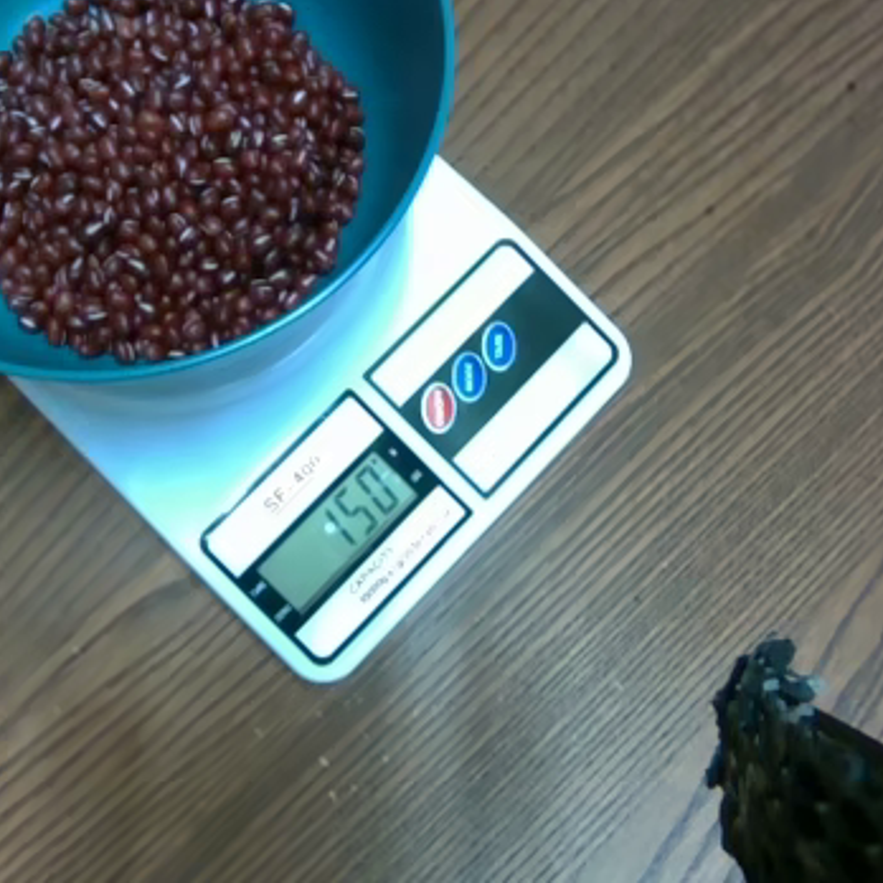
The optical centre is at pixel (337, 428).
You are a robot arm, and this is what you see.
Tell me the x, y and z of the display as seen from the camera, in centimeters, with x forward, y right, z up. [25.9, 0.9, -2.3]
